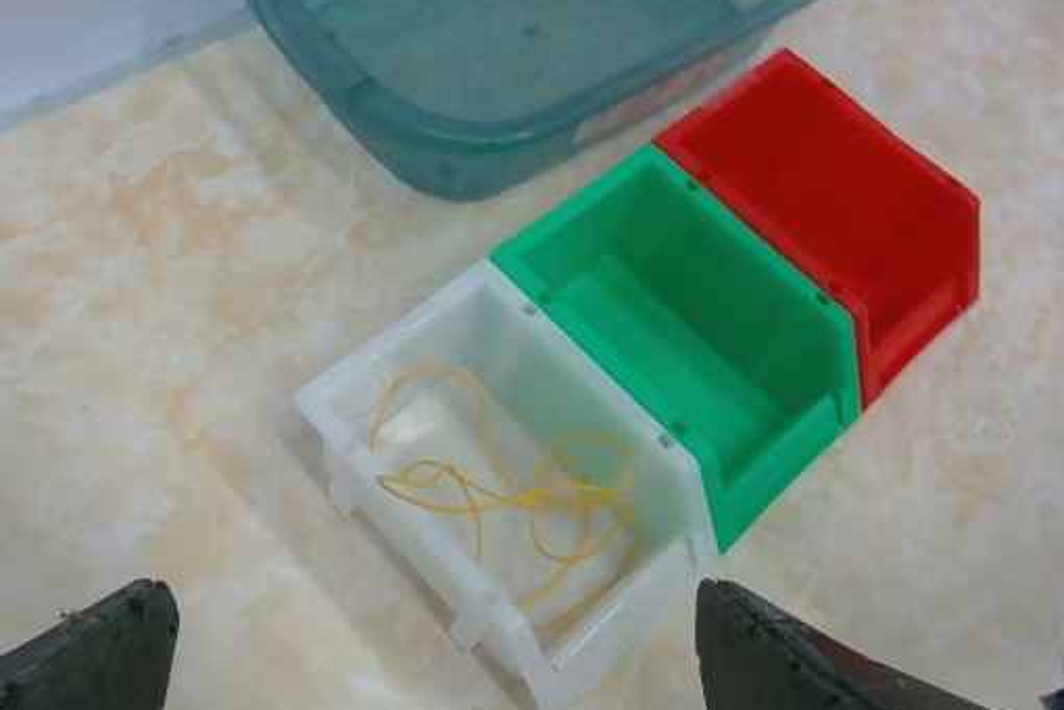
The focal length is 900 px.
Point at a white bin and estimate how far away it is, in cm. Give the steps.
Pixel: (474, 330)
Opposite edges: (377, 338), (647, 628)
Size in the image = √((647 - 377)² + (628 - 338)²) = 396 px
True size ≈ 18.3 cm
Depth = focal length · true size / size in the image = 900 · 18.3 / 396 = 41.6 cm
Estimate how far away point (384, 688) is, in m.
0.430
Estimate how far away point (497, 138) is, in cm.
45.8
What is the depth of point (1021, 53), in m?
0.651
